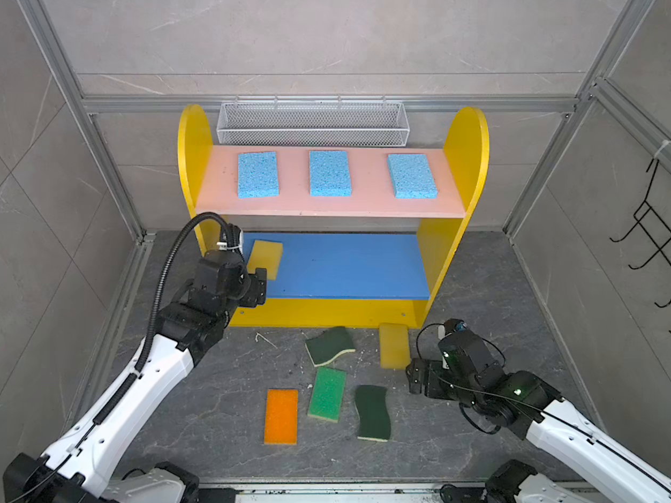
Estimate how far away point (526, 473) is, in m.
0.657
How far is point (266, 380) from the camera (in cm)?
92.5
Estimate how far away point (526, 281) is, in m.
1.171
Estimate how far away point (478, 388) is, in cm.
60.8
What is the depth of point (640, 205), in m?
0.791
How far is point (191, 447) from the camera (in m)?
0.829
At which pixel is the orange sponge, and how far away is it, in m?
(281, 408), 0.865 m
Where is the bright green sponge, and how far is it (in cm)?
(326, 400), 87.1 cm
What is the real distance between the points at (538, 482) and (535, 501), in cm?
3.7
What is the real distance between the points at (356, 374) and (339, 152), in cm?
50.9
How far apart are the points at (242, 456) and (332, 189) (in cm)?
58.0
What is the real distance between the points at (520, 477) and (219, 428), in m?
0.583
